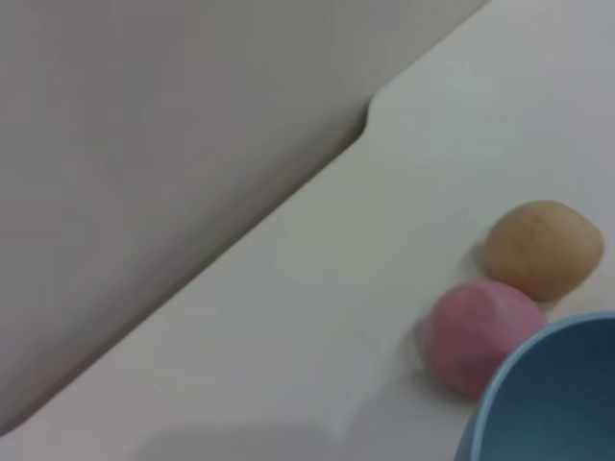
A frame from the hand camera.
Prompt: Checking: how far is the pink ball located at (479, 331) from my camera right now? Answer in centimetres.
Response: about 29.7cm

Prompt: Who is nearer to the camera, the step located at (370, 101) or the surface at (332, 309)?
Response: the surface at (332, 309)

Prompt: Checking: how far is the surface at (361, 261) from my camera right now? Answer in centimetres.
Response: about 38.3cm

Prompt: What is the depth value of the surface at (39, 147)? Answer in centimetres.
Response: about 27.4cm

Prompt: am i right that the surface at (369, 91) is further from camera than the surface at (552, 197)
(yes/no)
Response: yes

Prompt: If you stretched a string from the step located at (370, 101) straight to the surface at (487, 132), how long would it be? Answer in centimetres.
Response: about 9.9cm

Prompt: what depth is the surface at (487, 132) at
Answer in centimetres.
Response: about 45.6cm

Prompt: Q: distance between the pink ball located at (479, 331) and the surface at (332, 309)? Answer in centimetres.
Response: about 9.5cm

